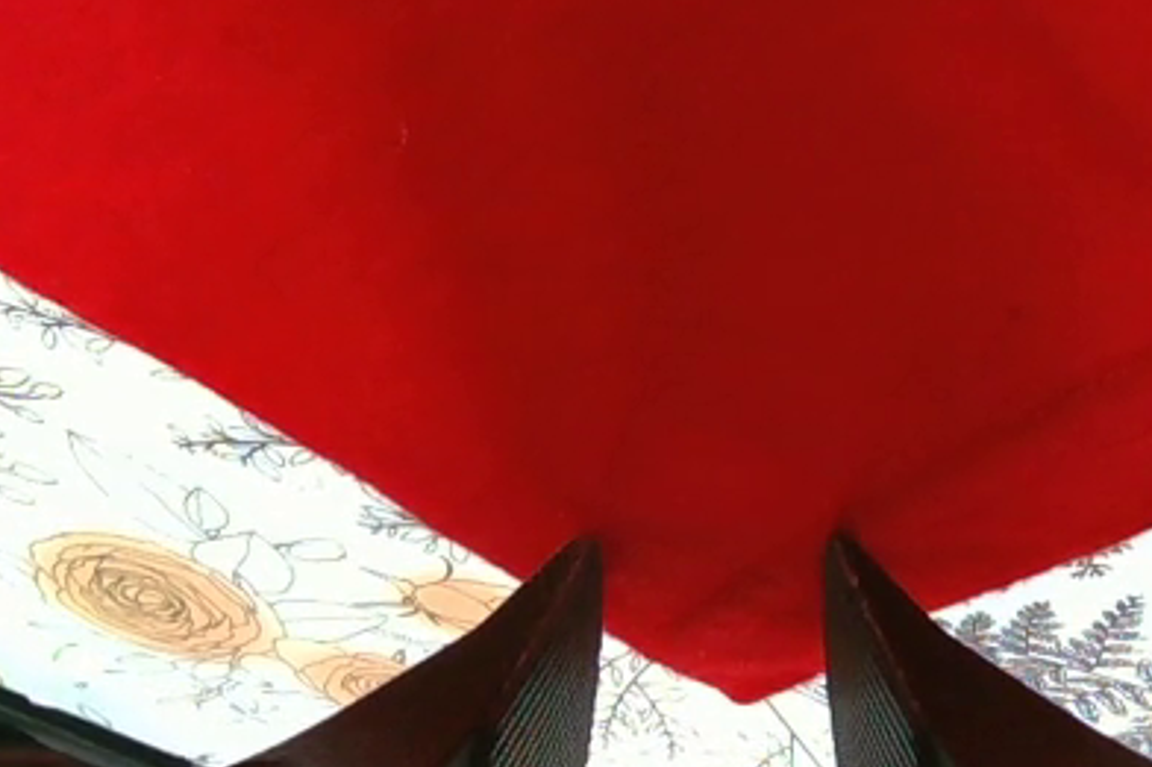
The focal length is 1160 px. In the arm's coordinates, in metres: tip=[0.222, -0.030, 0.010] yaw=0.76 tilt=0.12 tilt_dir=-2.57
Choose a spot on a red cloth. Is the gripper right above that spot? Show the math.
Red cloth: at (709, 133)
Going straight down, the gripper lands at: (711, 551)
Error right in the image ≈ 0.000 m
Error up in the image ≈ 0.065 m
Image right, in the arm's axes = (cos(yaw), sin(yaw)) = (cos(0.76), sin(0.76)) = (0.725, 0.689)
Image up, in the arm's axes = (-sin(yaw), cos(yaw)) = (-0.689, 0.725)
Move = error right × image right + error up × image up = 0.000 × (0.725, 0.689) + 0.065 × (-0.689, 0.725) = (-0.045, 0.047) m
Goal = tip + move = (0.222, -0.030) + (-0.045, 0.047) = (0.177, 0.017) m
Distance to move = √((-0.045)² + 0.047²) = 0.065 m
Lined up (within 0.02 m)? 0.065 ≥ 0.02, so no
